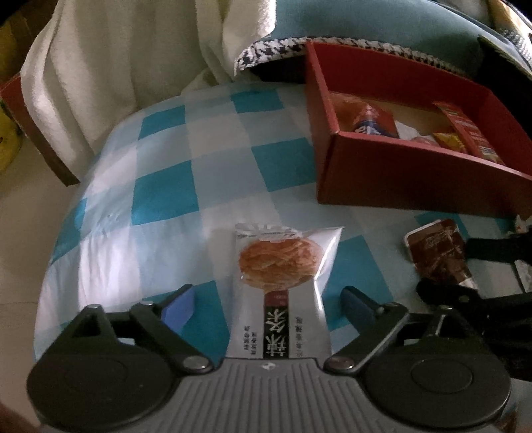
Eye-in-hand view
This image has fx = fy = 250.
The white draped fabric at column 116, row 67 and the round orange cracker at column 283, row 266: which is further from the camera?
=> The white draped fabric.
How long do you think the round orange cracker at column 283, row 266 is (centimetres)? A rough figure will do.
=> 5 cm.
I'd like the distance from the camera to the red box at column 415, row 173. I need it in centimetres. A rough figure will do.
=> 15 cm.
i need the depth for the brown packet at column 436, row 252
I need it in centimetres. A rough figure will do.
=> 15 cm.
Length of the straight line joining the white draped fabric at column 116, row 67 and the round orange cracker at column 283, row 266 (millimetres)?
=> 310 mm.
